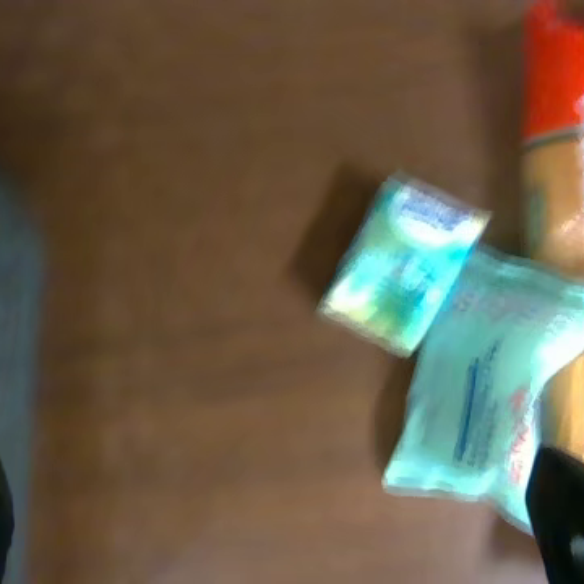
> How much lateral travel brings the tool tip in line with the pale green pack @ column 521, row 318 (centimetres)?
11.6 right
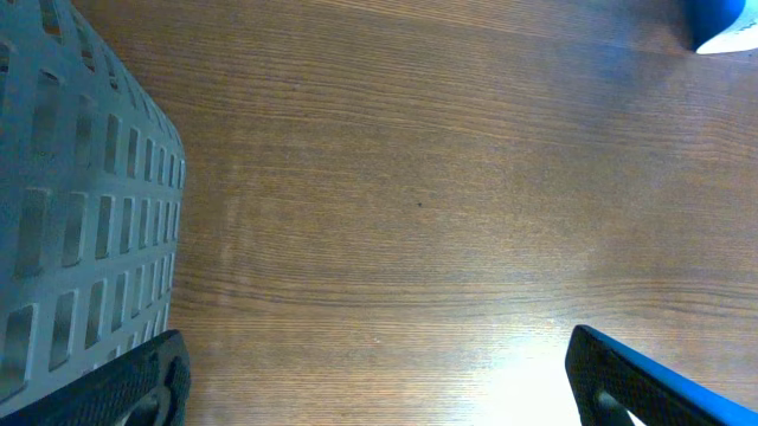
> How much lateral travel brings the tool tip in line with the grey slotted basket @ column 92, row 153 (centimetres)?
11.1 left
